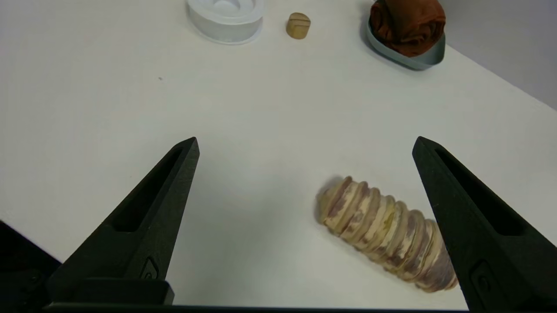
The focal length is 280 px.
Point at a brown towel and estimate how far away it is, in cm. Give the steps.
Pixel: (407, 20)
Endpoints: (372, 28), (443, 28)
Size in the image = 443 − 372 = 71 px
True size ≈ 9.9 cm
Depth = focal length × true size / size in the image = 280 × 9.9 / 71 = 39.0 cm
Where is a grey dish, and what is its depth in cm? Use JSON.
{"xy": [420, 62], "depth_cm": 42.4}
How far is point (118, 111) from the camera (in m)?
0.298
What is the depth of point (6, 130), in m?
0.265
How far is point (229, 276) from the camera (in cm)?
25.2
